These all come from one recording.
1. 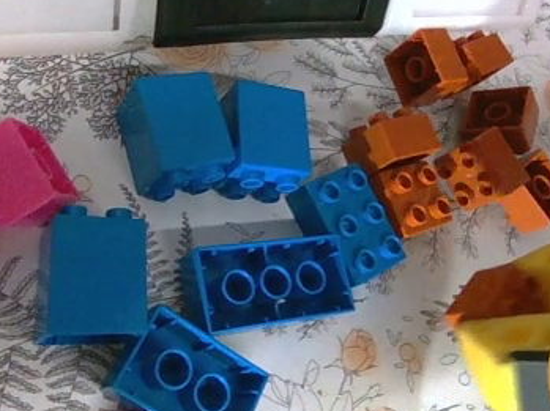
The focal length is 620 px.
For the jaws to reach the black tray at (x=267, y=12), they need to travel 1 centimeter right, 0 centimeters up and 20 centimeters forward.
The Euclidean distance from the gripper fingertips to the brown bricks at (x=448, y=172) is 25 centimeters.
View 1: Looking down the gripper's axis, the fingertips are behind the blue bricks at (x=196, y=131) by 14 centimeters.
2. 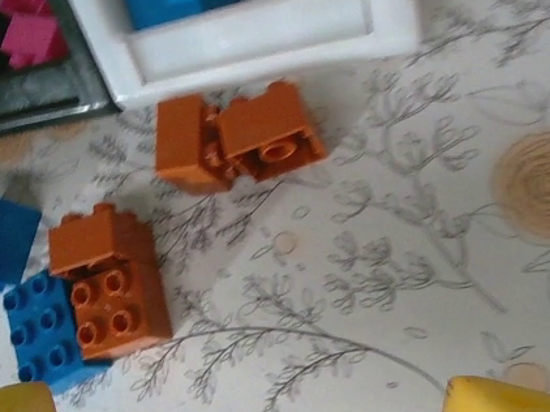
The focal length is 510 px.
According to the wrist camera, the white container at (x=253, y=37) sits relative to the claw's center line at 5 centimeters up.
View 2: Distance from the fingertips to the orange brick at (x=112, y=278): 12 centimeters.
